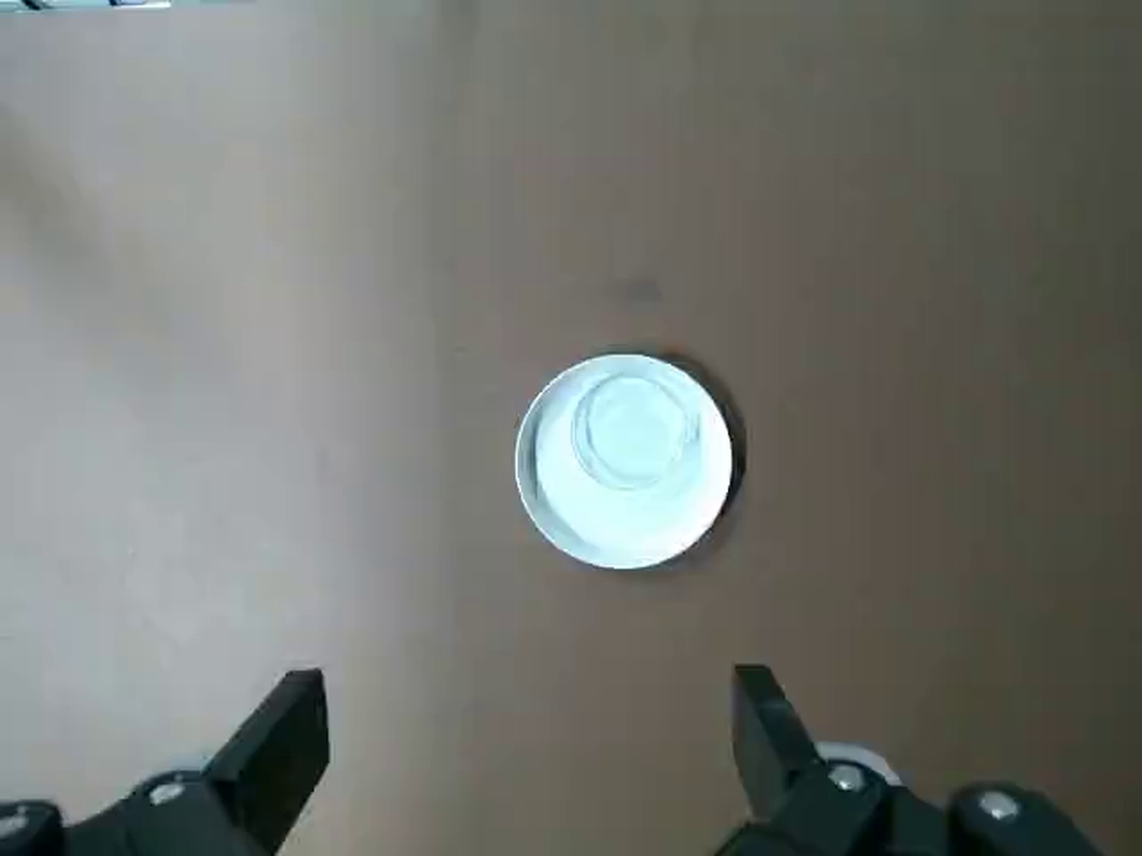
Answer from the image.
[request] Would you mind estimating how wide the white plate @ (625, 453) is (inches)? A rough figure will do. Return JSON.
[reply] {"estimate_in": 7}
